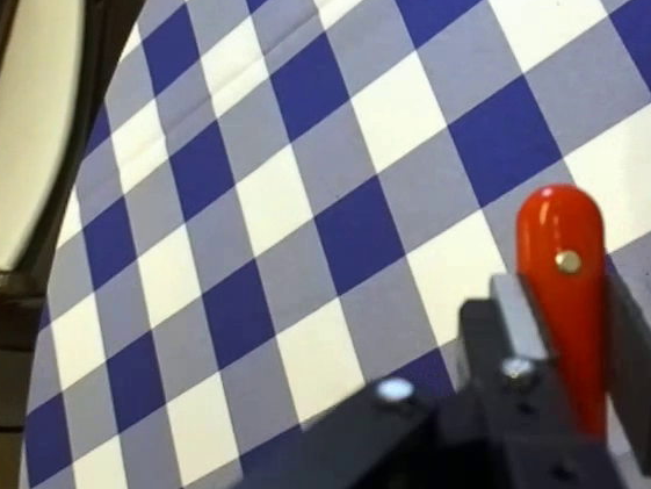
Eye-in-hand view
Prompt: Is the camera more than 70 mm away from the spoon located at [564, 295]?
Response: Yep

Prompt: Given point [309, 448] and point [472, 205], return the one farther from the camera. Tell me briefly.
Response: Looks like point [472, 205].

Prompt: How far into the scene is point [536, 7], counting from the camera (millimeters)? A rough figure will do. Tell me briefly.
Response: Point [536, 7] sits about 352 mm away.

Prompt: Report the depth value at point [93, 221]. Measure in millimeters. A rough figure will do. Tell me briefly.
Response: 538 mm or so.

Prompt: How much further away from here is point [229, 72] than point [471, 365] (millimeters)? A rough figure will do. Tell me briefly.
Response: Roughly 344 mm farther from the camera.

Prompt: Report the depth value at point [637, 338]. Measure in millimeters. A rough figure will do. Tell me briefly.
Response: 147 mm.

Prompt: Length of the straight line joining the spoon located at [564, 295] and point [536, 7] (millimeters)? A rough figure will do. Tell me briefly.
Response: That's roughly 226 mm.

